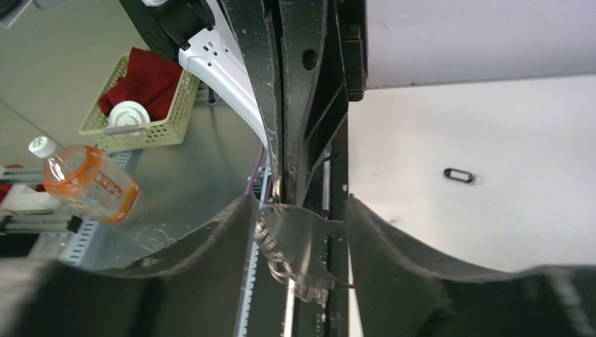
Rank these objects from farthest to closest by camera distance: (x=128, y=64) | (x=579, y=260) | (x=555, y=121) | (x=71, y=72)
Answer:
1. (x=71, y=72)
2. (x=128, y=64)
3. (x=555, y=121)
4. (x=579, y=260)

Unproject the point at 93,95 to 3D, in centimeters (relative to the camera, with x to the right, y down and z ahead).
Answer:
(-66.5, -23.4, 96.2)

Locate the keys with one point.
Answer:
[303, 242]

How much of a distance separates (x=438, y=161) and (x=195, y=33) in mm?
464

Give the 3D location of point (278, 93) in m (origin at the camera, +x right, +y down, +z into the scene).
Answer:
(-0.011, -0.038, 0.151)

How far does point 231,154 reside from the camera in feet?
2.14

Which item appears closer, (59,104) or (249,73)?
(249,73)

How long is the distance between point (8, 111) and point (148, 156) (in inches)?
35.22

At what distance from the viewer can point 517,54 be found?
0.66 metres

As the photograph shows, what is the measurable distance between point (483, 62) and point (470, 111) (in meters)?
0.16

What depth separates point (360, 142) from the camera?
24.31 inches

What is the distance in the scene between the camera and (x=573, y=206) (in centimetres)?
47.8

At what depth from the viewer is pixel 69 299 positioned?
34 mm

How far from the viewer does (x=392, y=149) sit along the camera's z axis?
596 millimetres

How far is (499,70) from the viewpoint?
69.4 centimetres

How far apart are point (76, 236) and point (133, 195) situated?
138mm

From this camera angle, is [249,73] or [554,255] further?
[554,255]

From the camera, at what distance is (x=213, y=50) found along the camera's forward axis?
0.42m
